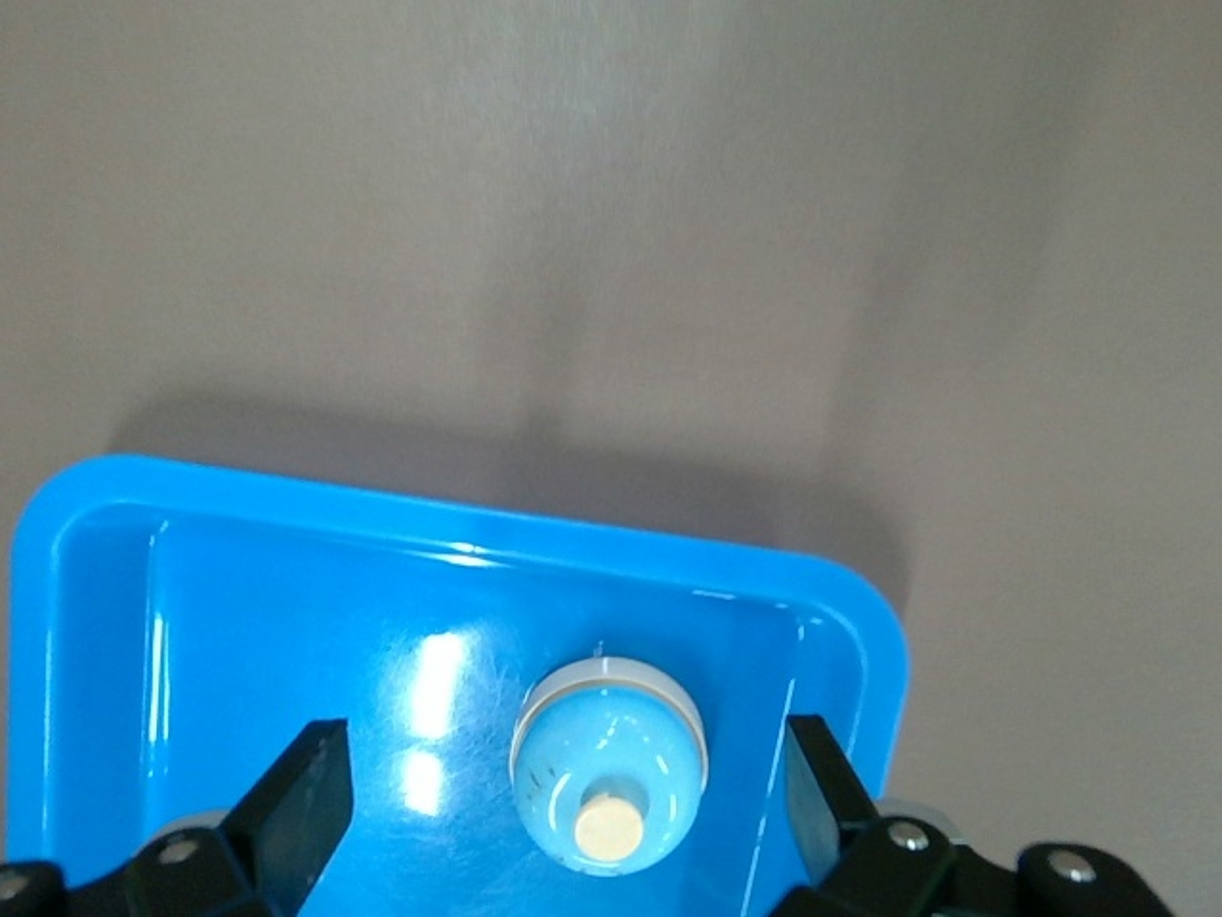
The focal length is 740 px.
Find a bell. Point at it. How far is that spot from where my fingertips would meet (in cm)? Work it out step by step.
Where the fingertips would meet: pixel (566, 730), depth: about 16.4 cm
Bell: pixel (606, 753), depth: about 20.9 cm
Forward = object depth - fingertip depth = 20.9 - 16.4 = 4.5 cm
Right of the fingertips: about 0.8 cm
Down from the fingertips: about 2.3 cm
Straight-line distance = sqrt(forward^2 + right^2 + down^2) = sqrt(4.5^2 + 0.8^2 + 2.3^2) = 5.1 cm
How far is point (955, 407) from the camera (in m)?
0.231
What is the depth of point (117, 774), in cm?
24.4
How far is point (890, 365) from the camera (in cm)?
22.9
